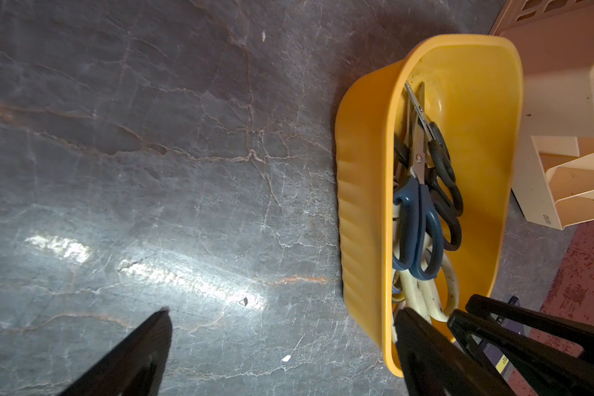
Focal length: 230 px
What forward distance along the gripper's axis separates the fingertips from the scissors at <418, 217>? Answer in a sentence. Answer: The forward distance from the fingertips along the gripper's pointing direction to the scissors at <418, 217> is 8.6cm.
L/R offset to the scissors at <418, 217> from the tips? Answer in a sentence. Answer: Laterally, the scissors at <418, 217> lie away from the gripper tips by 10.3cm right.
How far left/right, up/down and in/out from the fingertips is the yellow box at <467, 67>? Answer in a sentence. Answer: I can touch the yellow box with my fingertips by moving 15.5cm right, 8.4cm up and 15.6cm forward.
